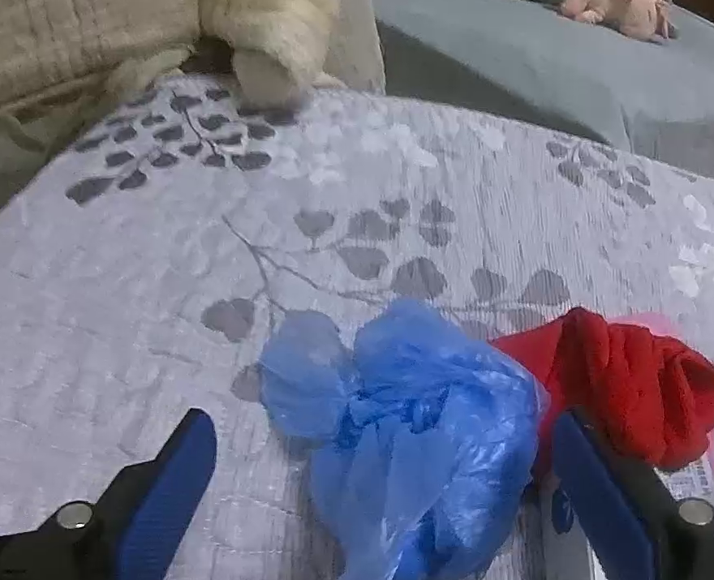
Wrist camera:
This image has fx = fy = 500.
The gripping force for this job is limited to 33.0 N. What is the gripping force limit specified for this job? The gripping force limit is 33.0 N.
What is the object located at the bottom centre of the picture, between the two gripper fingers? A crumpled blue plastic bag
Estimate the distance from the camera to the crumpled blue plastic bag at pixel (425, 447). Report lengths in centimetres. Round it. 12
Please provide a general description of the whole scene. Several items rest on a pale grey fabric surface printed with darker leaf and branch patterns, including a crumpled blue plastic bag and a bunched red cloth. Two dark gripper fingers with blue inner surfaces enter from the lower corners. In the background there are beige and grey-green fabric-like surfaces, with a pale fuzzy object near the top.
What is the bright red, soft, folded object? It is a bunched piece of red cloth.
